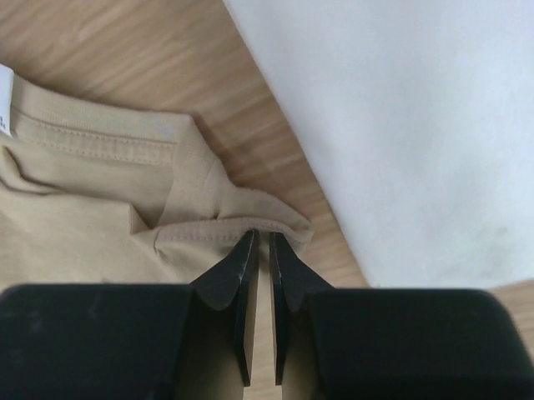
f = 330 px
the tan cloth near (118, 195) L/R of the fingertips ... Left.
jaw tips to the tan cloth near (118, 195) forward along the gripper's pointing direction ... 2.1 cm.
